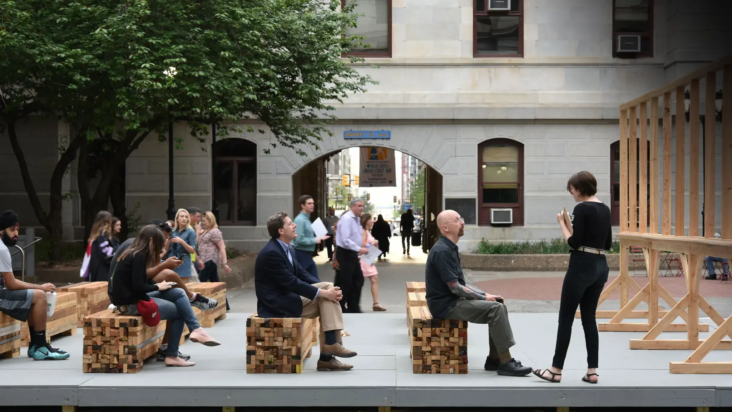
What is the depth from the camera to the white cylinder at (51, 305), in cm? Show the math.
Edges: (51, 291), (51, 316)
Physical span across the line of sight ~ 27.1 cm
Apparent span = 316 - 291 = 25 px
Focal length ~ 730 px
Depth = focal length * physical span / apparent span = 730 * 27.1 / 25 = 791.3 cm
